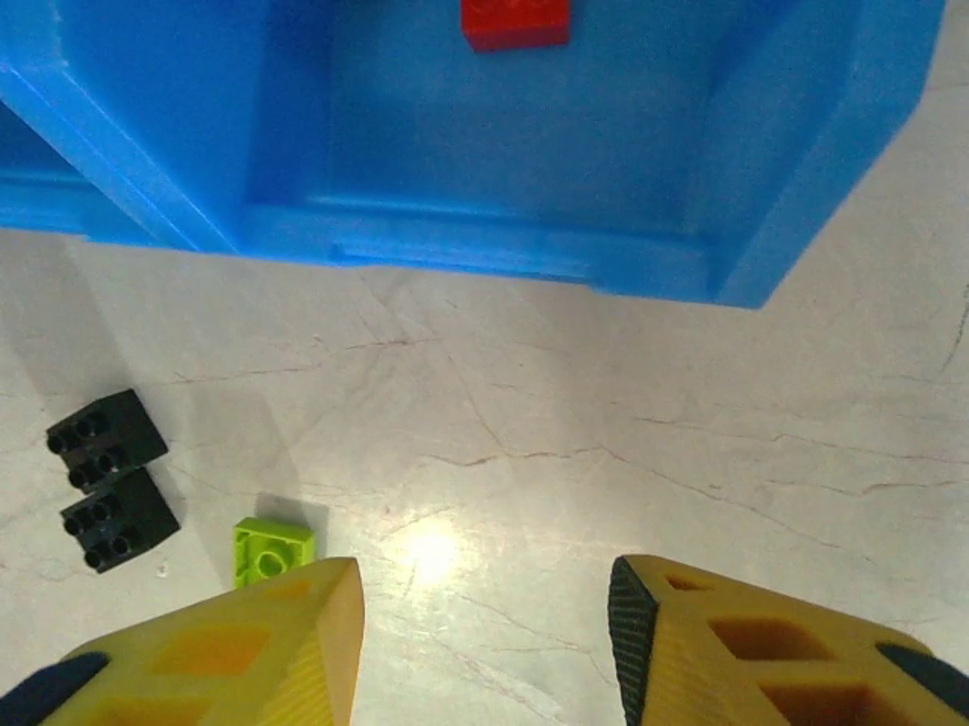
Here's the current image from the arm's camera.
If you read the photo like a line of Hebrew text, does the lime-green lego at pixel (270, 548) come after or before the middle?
After

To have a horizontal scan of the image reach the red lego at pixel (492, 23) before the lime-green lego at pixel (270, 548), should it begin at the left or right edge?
Right

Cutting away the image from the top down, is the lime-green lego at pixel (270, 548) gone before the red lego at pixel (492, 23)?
No

